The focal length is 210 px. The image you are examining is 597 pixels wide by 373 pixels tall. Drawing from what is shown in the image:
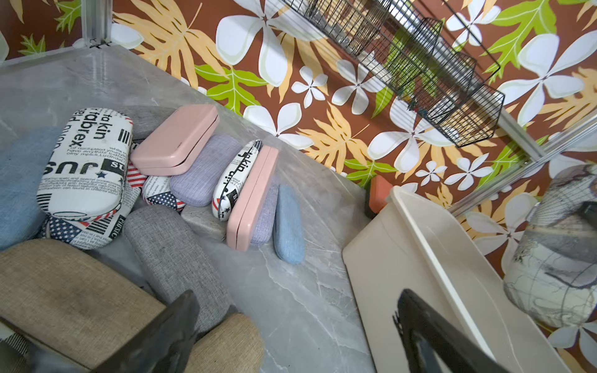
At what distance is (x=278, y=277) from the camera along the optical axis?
0.34m

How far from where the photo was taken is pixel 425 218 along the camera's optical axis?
0.42 metres

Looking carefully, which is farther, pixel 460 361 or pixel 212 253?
pixel 212 253

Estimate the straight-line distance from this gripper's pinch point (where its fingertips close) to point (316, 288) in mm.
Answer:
294

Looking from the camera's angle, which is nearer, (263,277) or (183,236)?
(183,236)

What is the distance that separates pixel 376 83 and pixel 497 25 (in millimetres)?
270

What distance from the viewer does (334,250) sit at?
449 mm

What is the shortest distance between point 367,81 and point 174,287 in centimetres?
58.4

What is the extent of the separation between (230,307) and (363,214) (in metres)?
0.45

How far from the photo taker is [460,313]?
232 mm

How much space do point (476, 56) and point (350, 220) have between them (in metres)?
0.48

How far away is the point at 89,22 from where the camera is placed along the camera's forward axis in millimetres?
462

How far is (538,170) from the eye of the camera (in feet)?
2.16

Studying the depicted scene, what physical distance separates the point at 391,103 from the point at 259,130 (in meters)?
0.38

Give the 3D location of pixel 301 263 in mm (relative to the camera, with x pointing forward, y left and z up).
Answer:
(378, -7, -135)

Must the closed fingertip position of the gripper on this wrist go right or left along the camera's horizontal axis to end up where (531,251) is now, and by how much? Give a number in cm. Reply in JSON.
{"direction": "right", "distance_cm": 24.8}

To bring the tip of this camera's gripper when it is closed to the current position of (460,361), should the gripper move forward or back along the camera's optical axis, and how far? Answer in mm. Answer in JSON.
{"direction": "back", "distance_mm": 34}

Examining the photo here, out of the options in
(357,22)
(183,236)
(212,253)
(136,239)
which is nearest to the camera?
(136,239)

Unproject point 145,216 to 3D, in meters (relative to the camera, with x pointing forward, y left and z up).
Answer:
(0.254, 0.184, -0.036)

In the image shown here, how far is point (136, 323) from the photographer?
191 millimetres

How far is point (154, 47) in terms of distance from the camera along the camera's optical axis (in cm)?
51.9

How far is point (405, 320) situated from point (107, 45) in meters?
0.73

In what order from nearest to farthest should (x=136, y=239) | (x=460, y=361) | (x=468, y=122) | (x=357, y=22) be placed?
(x=460, y=361) → (x=136, y=239) → (x=357, y=22) → (x=468, y=122)

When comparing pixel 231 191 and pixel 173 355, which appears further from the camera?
pixel 231 191

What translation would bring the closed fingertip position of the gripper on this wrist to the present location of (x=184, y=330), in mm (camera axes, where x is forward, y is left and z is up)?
(-11, 45, -4)

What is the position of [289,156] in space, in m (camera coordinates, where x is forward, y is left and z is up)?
(0.592, 0.021, 0.074)

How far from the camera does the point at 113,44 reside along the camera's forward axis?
0.50m
